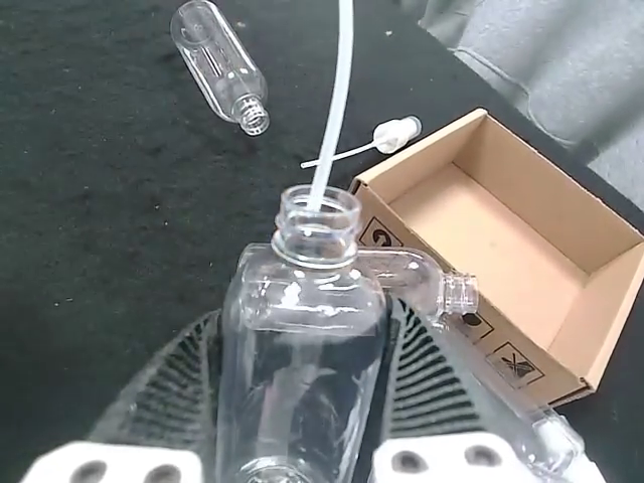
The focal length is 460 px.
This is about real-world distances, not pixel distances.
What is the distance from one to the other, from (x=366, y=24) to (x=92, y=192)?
0.317m

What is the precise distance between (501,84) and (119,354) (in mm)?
578

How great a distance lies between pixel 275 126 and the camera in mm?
318

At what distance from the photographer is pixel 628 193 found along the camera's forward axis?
0.542 metres

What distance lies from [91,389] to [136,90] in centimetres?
19.0

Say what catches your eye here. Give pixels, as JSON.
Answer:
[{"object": "bottle", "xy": [303, 382]}]

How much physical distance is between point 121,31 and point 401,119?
0.218 metres

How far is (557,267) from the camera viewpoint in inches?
12.85

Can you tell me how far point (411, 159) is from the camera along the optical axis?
27.7cm

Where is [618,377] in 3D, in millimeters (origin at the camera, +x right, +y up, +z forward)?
(189, -88, 286)

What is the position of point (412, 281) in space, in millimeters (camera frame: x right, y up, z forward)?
(43, -20, 202)

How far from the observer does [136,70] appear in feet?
1.000

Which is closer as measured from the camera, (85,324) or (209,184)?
(85,324)

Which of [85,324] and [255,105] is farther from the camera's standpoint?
[255,105]

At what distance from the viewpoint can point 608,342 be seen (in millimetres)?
227

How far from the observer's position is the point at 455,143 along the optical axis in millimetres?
325

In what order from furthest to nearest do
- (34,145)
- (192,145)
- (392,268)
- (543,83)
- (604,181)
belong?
(543,83) > (604,181) > (192,145) > (34,145) > (392,268)

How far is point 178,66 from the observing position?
12.63 inches
